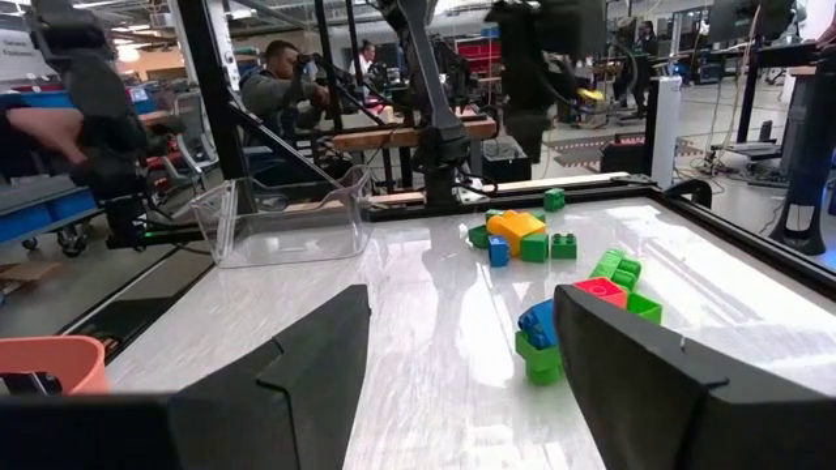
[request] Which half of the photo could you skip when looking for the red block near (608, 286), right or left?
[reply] Left.
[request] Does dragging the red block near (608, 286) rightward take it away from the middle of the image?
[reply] Yes.
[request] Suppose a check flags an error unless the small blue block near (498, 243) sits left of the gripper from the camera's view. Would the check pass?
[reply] No.
